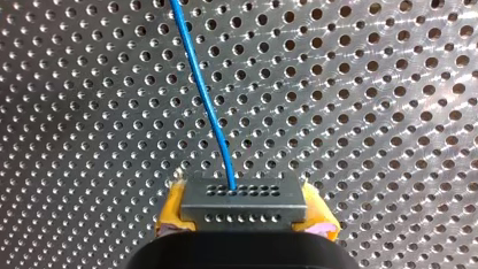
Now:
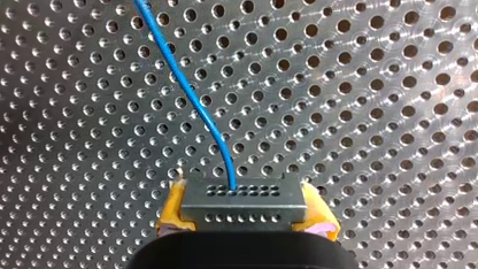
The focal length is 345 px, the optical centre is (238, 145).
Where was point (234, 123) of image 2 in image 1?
[244, 121]
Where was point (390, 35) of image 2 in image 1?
[384, 49]
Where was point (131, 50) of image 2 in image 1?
[156, 52]
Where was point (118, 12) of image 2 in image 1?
[147, 18]
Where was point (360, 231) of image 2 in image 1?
[350, 222]
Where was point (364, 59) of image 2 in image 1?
[361, 69]
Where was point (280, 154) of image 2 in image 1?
[283, 151]
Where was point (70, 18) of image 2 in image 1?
[103, 22]
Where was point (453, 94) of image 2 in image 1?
[437, 104]
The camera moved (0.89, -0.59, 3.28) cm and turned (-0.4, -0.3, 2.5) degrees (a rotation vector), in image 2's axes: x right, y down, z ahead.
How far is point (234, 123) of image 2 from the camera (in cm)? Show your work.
In image 1: (244, 121)
Lens distortion: small
Without the rotation = (244, 121) rotated by (0.4, 0.3, -2.5) degrees = (245, 118)
Parallax in x = 245 − 234 = 11 px
Pixels from centre = 245 − 238 = 7 px
Depth = (focal length × move right − pixels from centre × move ahead) ÷ parallax = (345 × 0.89 − 7 × 3.28) ÷ 11 = (307.05 − 22.96) ÷ 11 = 284.09 ÷ 11 = 25.8 cm
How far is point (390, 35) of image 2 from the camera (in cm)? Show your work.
In image 1: (384, 49)
Lens distortion: small
Without the rotation = (384, 49) rotated by (0.4, 0.3, -2.5) degrees = (382, 40)
Parallax in x = 382 − 390 = -8 px, too small to triangulate
Depth by eye ≈ 22.1 cm
